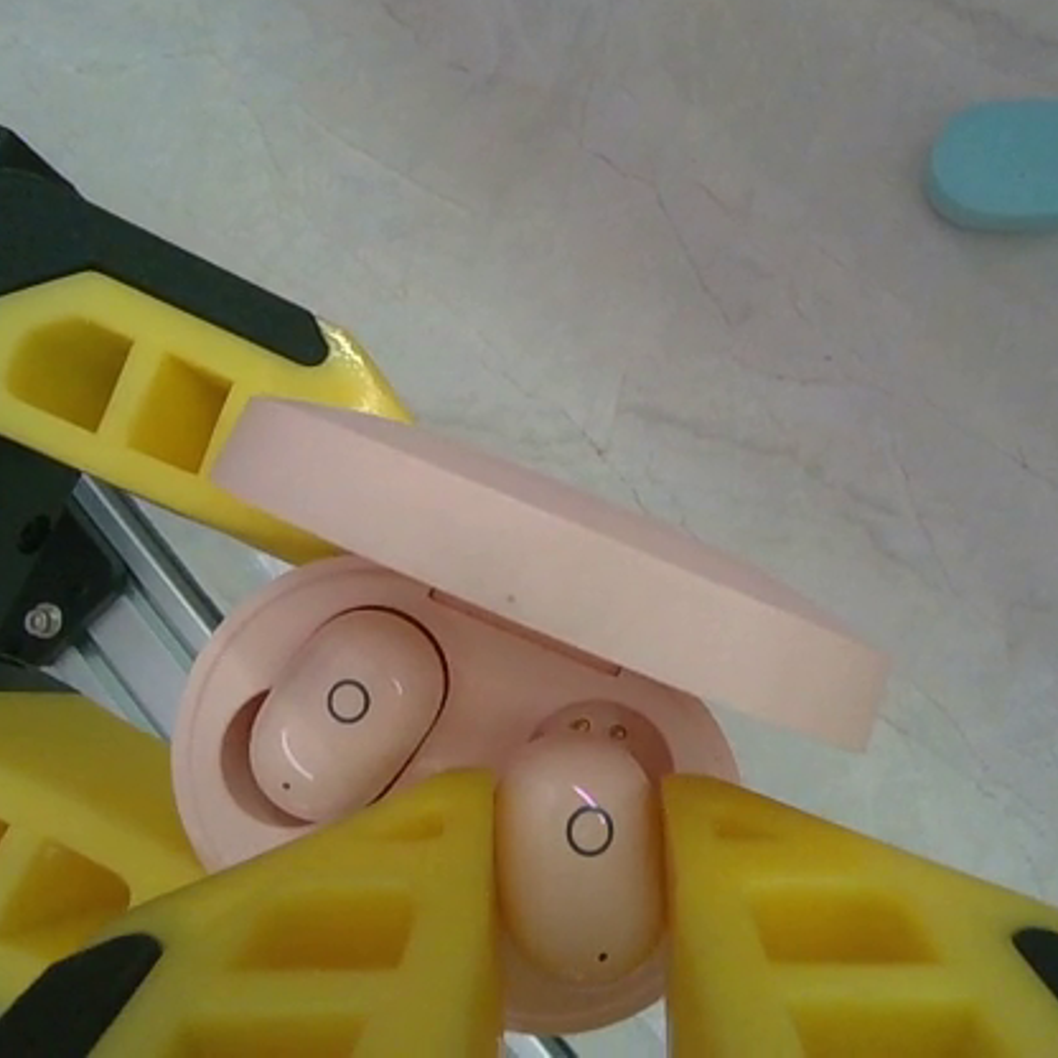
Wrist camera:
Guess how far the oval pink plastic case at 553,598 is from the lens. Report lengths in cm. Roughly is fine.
7 centimetres
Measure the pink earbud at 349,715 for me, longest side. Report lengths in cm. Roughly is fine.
2 centimetres
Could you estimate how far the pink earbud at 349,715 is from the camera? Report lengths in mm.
94 millimetres
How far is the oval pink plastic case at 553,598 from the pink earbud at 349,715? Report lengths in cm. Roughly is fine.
4 centimetres
